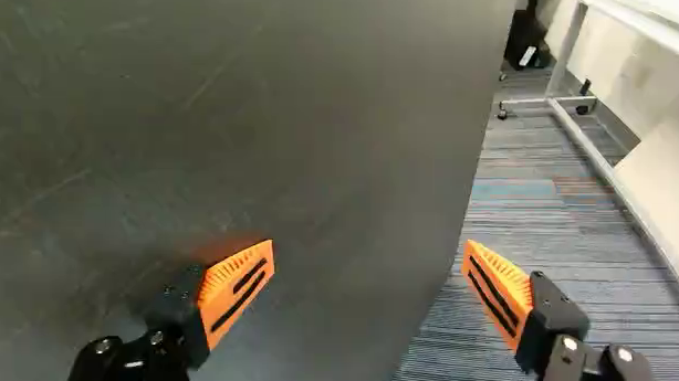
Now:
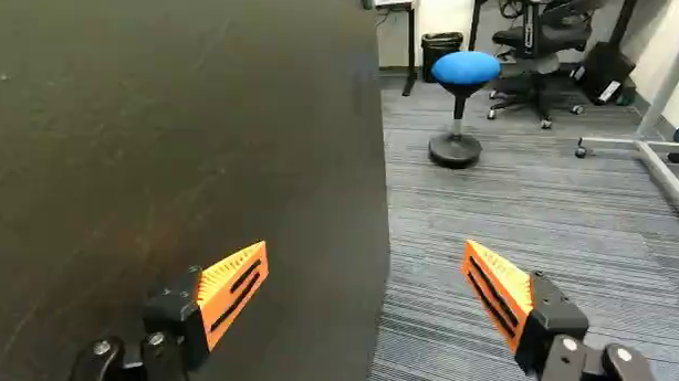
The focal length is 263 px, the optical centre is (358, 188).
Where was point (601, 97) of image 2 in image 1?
[520, 63]
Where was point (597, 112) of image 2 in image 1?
[518, 76]
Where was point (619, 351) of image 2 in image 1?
on the gripper
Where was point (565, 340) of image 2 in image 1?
on the gripper
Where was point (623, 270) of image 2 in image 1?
[536, 210]
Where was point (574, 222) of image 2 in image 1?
[497, 176]
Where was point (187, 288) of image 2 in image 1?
on the gripper
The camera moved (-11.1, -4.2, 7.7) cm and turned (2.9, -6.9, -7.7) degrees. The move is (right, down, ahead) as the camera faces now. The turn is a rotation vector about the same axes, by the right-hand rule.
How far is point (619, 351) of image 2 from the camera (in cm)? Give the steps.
Match in image 1: it moves with the camera, so can't triangulate
Depth by eye ≈ 9.8 cm
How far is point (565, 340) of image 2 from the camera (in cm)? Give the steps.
Match in image 1: it moves with the camera, so can't triangulate
Depth by eye ≈ 10.4 cm
